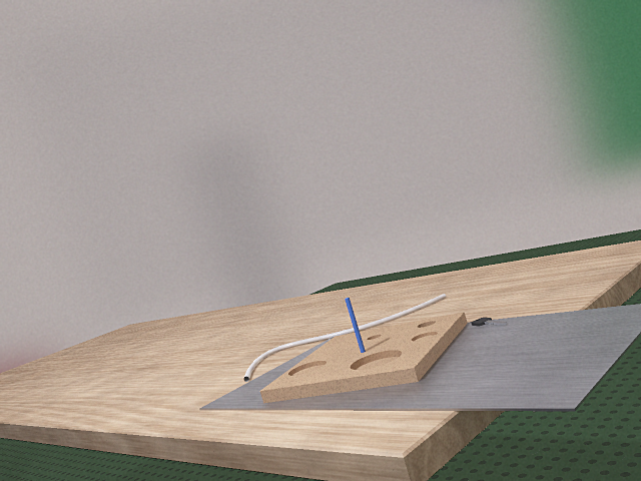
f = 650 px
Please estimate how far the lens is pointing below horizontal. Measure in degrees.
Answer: ~3°.
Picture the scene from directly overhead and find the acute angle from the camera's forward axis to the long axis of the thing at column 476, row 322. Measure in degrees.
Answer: ~21°.
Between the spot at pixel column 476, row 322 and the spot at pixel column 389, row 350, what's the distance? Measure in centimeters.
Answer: ~11.3 centimetres.
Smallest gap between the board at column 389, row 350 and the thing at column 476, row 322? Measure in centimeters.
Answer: ~0.8 centimetres.
